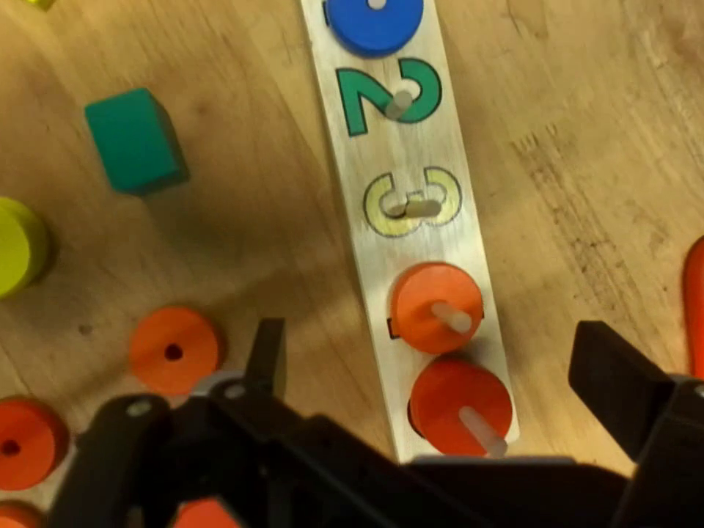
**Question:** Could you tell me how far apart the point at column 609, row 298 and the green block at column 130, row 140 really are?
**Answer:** 21.2 cm

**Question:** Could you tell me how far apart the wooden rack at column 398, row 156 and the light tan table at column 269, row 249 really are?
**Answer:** 6.7 cm

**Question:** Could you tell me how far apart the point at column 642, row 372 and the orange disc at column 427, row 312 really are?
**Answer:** 9.6 cm

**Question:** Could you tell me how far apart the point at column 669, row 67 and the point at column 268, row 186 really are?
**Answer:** 18.5 cm

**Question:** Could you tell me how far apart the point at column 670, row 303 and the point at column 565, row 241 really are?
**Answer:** 5.8 cm

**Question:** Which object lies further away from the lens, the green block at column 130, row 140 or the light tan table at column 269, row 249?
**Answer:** the light tan table

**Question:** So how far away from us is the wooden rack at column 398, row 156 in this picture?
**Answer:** 22.1 cm

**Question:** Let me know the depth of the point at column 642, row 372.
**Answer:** 13.0 cm

